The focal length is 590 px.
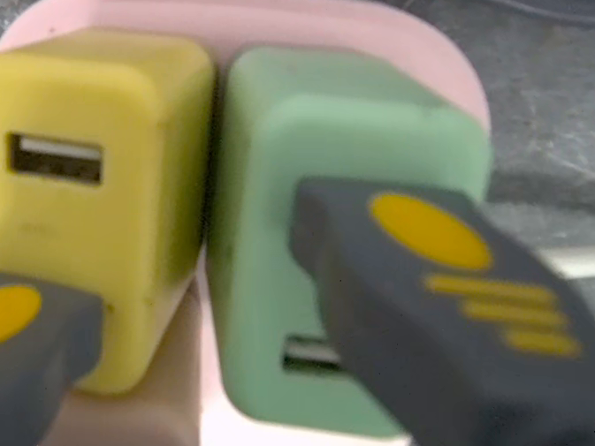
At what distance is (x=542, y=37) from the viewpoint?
143 mm

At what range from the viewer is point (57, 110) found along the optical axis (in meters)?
0.066

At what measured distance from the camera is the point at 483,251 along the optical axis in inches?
2.74

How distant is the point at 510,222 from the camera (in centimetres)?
15.8

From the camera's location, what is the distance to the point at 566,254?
0.161 meters

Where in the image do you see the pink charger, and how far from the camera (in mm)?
(128, 419), 78 mm

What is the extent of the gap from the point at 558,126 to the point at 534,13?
1.00 inches

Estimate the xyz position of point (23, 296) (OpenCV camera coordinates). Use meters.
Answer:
(-0.032, 0.008, 0.065)

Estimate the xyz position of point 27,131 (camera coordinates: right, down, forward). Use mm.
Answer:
(-32, -10, 66)

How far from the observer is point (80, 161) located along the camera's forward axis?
70mm

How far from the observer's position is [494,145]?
0.151m

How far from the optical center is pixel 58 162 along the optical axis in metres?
0.069
